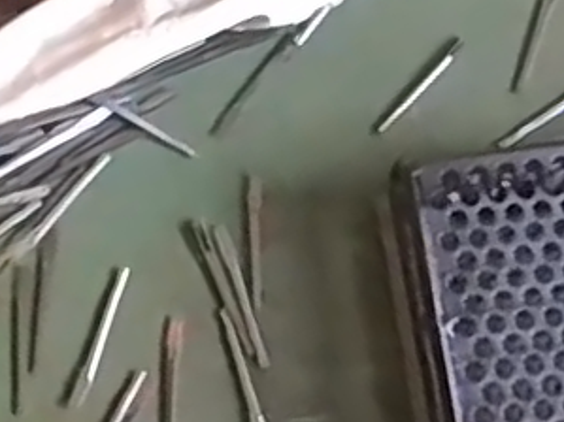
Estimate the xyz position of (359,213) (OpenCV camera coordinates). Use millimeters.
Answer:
(36, 1, 498)

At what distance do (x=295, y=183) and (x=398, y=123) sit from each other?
2.29 inches

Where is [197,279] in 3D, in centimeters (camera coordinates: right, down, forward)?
(-4.0, 3.2, 49.8)

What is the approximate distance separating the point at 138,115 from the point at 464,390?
0.20 meters

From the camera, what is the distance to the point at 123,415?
485mm

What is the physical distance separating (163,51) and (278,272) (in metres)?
0.12

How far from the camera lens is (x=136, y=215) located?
504mm

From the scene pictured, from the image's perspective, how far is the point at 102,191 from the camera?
0.51 m

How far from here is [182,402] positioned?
1.595 feet

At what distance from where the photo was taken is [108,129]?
51.2 centimetres

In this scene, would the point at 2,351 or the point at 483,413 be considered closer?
the point at 483,413

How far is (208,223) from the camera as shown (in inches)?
19.74

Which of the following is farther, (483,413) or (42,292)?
(42,292)

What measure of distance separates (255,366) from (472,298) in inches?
4.32

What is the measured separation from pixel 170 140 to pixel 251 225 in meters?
0.06

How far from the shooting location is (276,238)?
499 mm

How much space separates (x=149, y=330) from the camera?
0.49 meters

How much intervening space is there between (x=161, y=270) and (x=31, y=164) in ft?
0.27

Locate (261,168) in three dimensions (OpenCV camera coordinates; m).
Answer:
(-0.010, -0.021, 0.511)

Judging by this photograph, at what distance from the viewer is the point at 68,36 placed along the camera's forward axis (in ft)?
1.53
